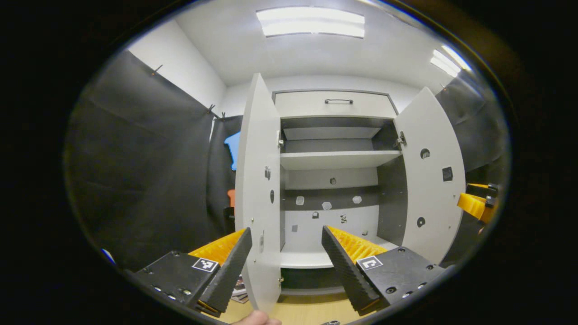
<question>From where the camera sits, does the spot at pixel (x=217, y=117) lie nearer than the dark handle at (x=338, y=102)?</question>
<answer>no</answer>
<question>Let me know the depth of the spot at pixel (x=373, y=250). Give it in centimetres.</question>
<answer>7.6cm.</answer>
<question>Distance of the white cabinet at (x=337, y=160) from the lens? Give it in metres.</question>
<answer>0.533m or so.</answer>
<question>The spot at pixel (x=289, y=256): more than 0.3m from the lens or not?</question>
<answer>yes</answer>
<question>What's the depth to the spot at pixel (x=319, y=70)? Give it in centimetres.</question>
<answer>Looks like 178.9cm.</answer>
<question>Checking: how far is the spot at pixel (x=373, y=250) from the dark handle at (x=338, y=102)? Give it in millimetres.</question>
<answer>567mm or so.</answer>
